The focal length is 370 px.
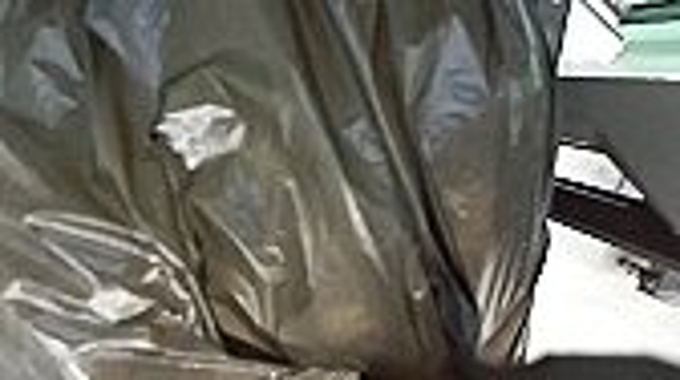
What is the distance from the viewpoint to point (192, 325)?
147 millimetres

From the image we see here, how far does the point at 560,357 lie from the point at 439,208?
6.2 cm

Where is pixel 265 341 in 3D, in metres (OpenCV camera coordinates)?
(-0.030, 0.061, 0.148)

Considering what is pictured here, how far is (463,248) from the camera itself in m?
0.14

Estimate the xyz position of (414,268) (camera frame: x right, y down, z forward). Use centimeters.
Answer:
(2.8, 2.9, 13.7)

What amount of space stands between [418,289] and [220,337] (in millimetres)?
82

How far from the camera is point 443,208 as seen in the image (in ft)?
0.44

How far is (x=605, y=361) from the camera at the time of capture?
0.12 meters

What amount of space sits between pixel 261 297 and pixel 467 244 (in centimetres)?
8.2

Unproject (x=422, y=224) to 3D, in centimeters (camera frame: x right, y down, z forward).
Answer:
(3.1, 1.3, 13.6)

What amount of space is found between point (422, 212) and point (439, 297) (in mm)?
33

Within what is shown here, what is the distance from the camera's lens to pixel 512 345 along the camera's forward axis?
0.503 ft

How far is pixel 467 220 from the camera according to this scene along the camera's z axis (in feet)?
0.44

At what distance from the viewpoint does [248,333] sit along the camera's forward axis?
0.15 meters

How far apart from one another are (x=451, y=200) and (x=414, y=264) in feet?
0.09

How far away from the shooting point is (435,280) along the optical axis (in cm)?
13.8

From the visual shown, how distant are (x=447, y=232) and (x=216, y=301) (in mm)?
95

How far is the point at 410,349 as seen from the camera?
0.14 metres
